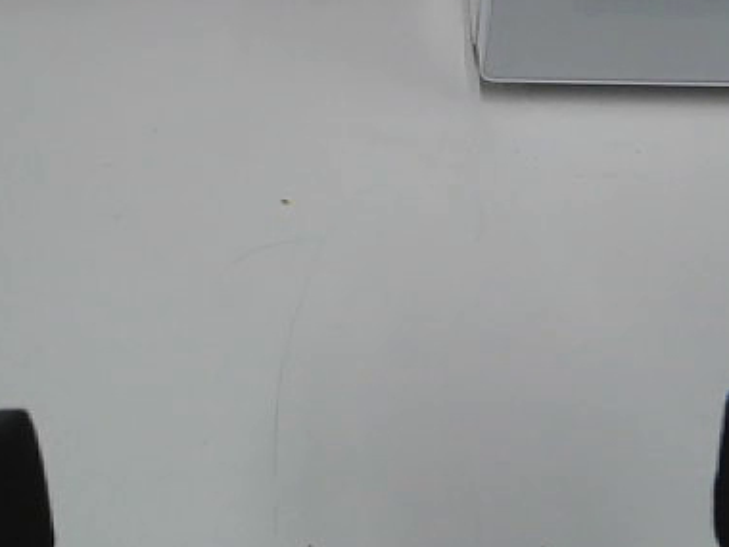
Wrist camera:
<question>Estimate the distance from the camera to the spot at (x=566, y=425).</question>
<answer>About 40.2 centimeters.</answer>
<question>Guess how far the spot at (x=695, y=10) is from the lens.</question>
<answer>That's 48.3 centimeters.</answer>
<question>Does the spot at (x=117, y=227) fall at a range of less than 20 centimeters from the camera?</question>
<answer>No</answer>
